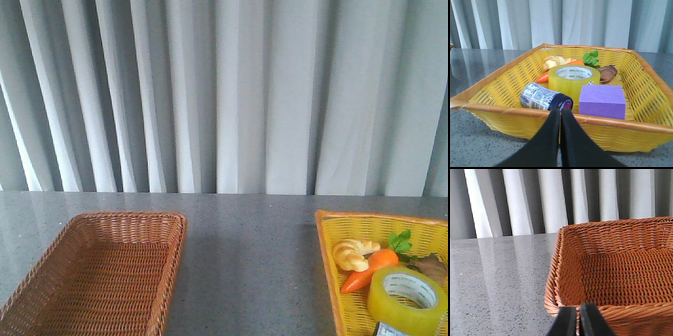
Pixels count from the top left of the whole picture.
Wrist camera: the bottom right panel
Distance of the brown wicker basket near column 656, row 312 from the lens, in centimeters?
~24.6cm.
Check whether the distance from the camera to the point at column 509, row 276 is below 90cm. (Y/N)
Y.
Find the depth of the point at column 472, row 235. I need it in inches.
~33.0in.
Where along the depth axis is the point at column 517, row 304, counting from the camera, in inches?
~16.7in.
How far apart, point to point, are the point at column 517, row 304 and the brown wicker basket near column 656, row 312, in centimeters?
~22.9cm.
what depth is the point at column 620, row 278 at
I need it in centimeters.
~44.1cm.
